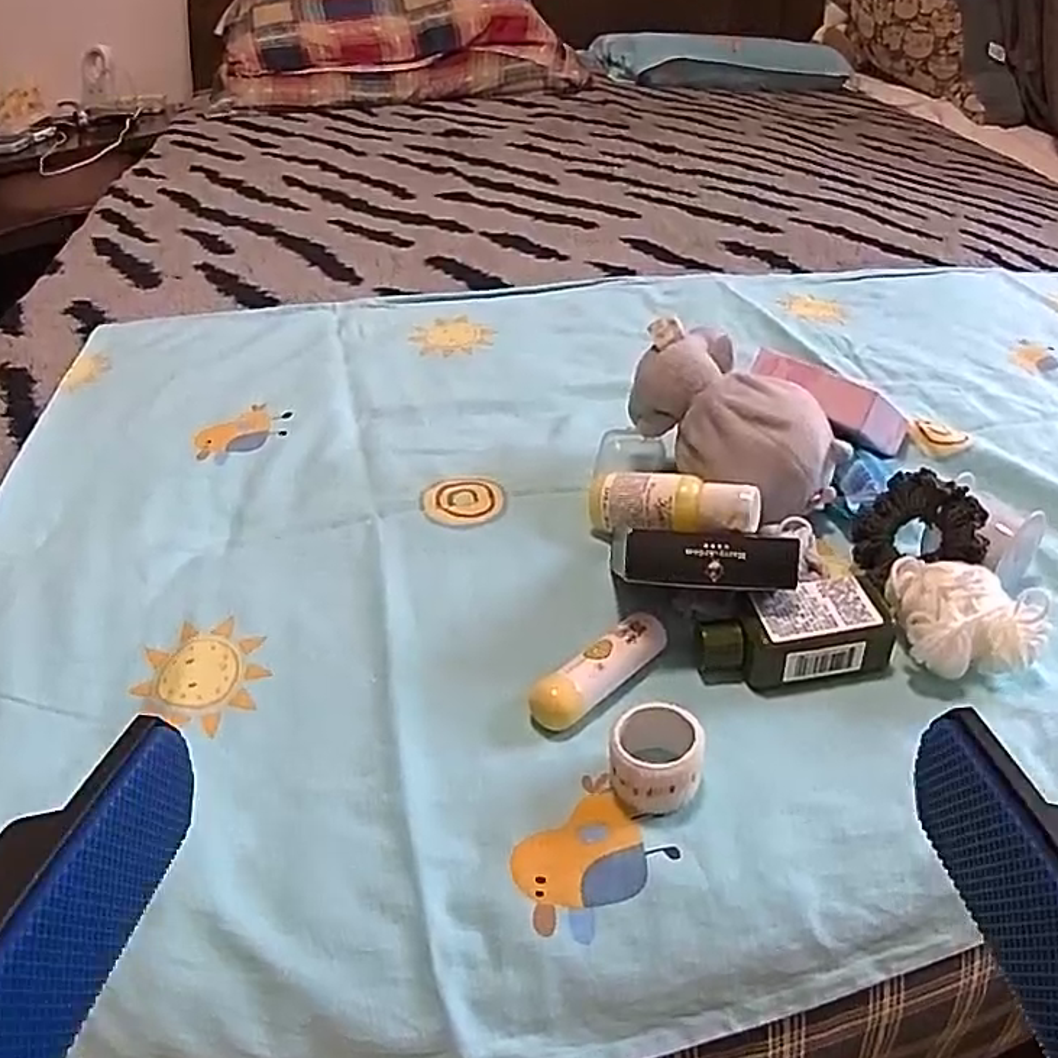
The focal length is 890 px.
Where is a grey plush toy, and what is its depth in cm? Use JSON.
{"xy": [747, 430], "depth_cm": 42.5}
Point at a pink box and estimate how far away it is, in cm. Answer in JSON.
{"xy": [860, 410], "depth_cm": 44.4}
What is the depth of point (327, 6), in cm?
149.9
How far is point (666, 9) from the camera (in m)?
1.845
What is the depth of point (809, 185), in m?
1.040
